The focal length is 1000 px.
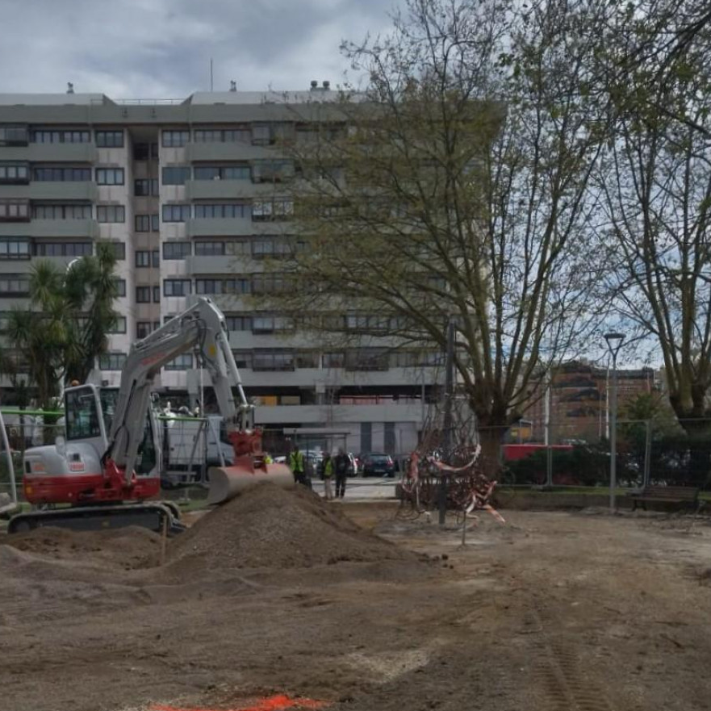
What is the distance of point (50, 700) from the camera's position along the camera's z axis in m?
6.95

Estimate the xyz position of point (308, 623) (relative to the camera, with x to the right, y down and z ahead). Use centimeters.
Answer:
(-46, 265, 995)

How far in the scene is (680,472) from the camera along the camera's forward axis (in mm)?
26275

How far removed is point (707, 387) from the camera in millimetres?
30916

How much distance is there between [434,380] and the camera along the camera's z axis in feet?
119

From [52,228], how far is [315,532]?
57.2 meters

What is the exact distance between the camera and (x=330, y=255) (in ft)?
93.6

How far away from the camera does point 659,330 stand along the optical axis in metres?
29.8

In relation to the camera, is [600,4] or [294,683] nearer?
[294,683]

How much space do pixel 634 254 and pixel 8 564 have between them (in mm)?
11615

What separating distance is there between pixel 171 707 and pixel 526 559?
9933 mm

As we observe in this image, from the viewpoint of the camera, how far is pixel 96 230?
66933mm

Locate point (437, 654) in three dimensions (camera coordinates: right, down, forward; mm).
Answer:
(676, 2486, 8379)

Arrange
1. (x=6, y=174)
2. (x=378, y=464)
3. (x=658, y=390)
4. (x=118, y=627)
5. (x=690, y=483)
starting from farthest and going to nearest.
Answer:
1. (x=6, y=174)
2. (x=378, y=464)
3. (x=658, y=390)
4. (x=690, y=483)
5. (x=118, y=627)

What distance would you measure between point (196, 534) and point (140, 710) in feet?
25.5

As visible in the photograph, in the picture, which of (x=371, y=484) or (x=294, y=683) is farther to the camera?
(x=371, y=484)

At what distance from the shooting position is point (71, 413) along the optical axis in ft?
67.2

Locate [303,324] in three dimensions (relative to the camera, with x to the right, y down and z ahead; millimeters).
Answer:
(-1554, -947, 30196)

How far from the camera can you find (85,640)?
9.26 meters

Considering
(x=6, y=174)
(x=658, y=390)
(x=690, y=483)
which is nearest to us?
(x=690, y=483)

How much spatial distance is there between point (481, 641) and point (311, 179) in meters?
22.0

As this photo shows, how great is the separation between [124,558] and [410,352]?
1885cm

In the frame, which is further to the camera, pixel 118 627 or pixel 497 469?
pixel 497 469
